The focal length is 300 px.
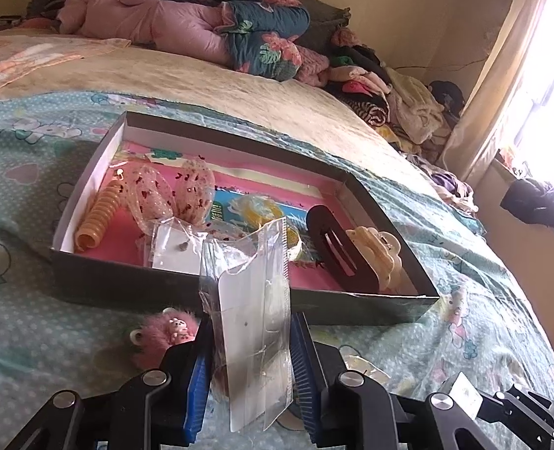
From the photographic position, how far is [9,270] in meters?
0.130

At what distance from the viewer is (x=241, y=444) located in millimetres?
119

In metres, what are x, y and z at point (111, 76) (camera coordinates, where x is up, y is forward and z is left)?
(0.312, 0.496, 0.326)

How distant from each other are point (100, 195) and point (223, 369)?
0.549 ft

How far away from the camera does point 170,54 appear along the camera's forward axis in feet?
3.170

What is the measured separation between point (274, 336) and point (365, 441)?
0.057 meters

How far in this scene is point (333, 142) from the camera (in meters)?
0.694

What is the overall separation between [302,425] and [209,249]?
0.121 metres

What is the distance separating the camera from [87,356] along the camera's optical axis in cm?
12.0

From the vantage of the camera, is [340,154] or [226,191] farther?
[340,154]

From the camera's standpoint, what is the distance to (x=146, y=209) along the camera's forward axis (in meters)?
0.183

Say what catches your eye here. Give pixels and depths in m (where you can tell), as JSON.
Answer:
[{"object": "pink fluffy charm", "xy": [166, 334], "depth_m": 0.126}, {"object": "dark shallow box", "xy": [330, 302], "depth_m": 0.193}, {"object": "clear plastic earring packet", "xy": [254, 324]}]

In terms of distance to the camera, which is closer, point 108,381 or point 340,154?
point 108,381

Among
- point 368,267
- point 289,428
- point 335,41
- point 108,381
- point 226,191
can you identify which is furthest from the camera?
point 335,41

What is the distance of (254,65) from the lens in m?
1.095

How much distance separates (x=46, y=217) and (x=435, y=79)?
8.741 ft

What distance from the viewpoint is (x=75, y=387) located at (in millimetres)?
105

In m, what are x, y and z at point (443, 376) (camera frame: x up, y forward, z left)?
(-0.132, 0.221, -0.156)
